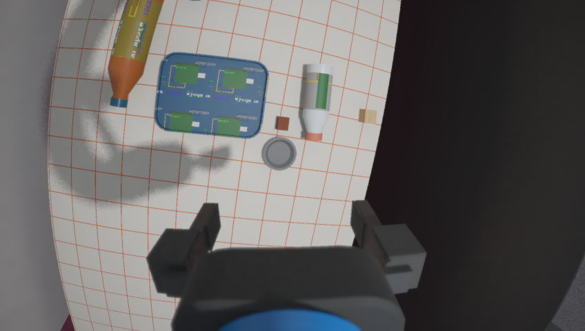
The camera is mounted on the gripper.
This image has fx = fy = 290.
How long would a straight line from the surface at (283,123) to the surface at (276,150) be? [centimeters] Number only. 5.2
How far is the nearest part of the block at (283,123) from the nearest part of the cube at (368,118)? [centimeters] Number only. 14.0
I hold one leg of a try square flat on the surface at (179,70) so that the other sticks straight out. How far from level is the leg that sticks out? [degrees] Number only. 90
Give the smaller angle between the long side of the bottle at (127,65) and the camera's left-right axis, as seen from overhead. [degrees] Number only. 76
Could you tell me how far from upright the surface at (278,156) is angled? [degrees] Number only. 90
